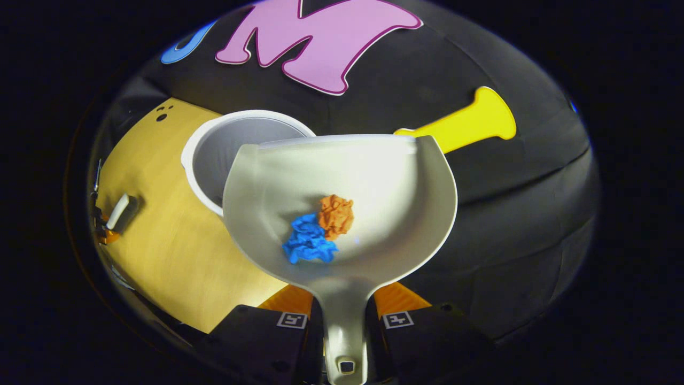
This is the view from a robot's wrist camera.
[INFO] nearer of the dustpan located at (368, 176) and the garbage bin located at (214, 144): the dustpan
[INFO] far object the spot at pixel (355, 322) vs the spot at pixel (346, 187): the spot at pixel (346, 187)
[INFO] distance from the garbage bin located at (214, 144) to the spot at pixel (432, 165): 324 mm
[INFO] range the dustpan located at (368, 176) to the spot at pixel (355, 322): 148 mm
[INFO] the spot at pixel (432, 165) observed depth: 163 mm
